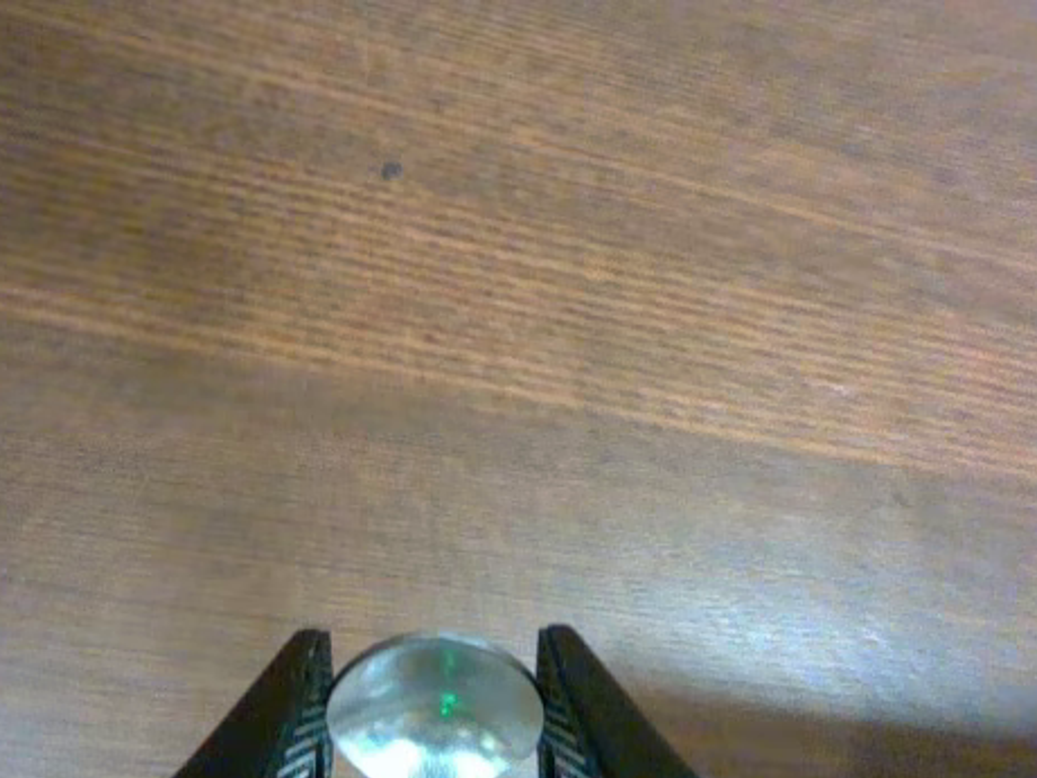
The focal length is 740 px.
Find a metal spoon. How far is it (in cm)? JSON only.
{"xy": [436, 711], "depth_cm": 9.4}
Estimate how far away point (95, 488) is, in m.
0.147
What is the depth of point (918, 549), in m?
0.171
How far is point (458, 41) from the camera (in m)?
0.146
